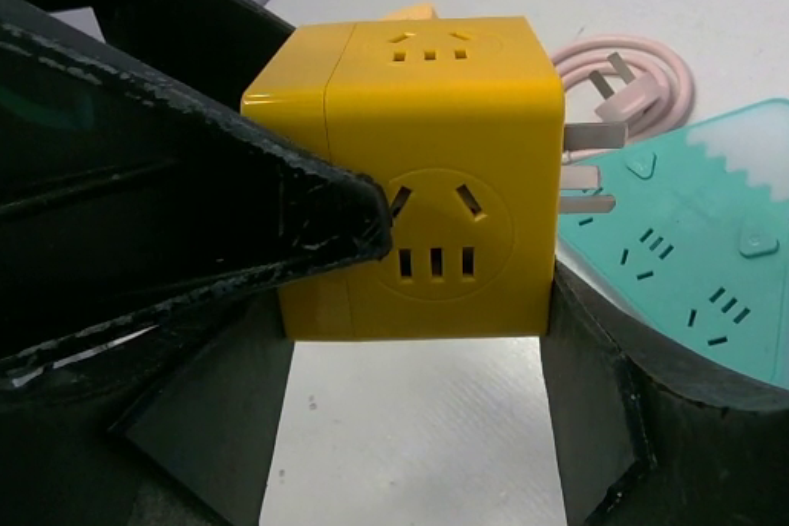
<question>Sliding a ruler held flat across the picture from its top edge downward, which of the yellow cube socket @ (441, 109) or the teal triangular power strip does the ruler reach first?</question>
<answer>the yellow cube socket</answer>
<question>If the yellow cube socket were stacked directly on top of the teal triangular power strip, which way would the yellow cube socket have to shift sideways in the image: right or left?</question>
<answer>right</answer>
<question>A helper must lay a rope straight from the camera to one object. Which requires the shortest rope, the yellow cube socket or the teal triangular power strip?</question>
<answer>the yellow cube socket</answer>
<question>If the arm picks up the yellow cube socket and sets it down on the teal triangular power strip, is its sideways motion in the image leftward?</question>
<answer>no</answer>
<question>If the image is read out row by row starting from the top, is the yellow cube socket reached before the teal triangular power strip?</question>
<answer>yes</answer>
